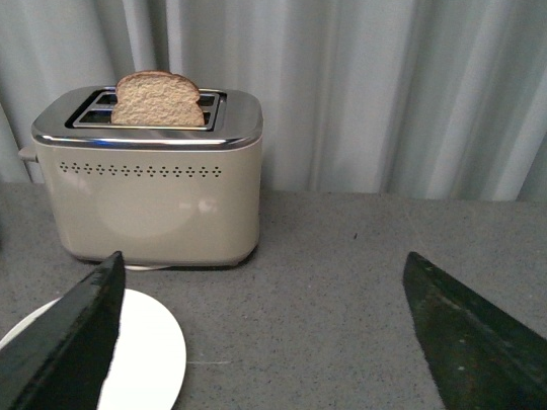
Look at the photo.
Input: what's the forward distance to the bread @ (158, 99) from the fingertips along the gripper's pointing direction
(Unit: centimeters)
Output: approximately 34.2 cm
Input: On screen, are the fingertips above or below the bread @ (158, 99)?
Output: below
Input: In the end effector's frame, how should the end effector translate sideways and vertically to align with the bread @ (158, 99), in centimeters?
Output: left 7.9 cm and down 8.1 cm
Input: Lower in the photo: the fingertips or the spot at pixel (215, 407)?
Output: the spot at pixel (215, 407)
